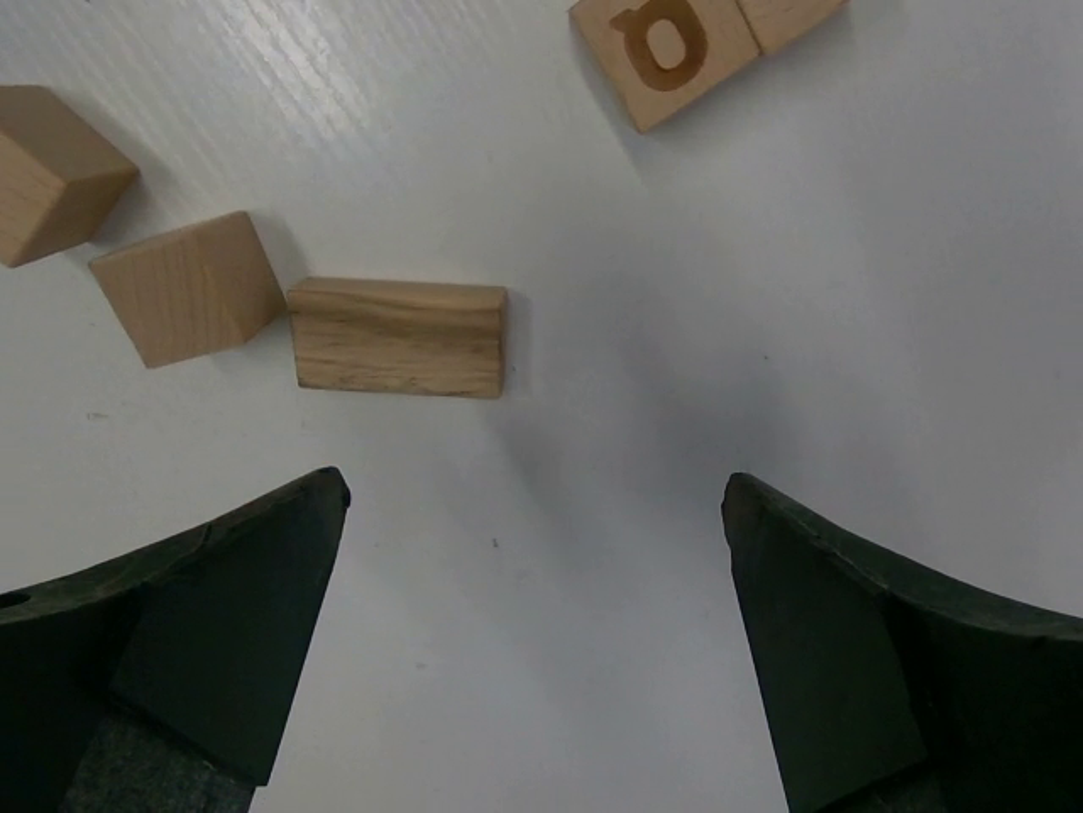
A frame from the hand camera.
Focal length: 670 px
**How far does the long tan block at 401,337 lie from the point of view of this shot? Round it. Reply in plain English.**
Looks like 19 centimetres.

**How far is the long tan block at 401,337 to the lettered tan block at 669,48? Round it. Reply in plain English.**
Straight line: 10 centimetres.

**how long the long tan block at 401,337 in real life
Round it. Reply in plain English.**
That's around 6 centimetres.

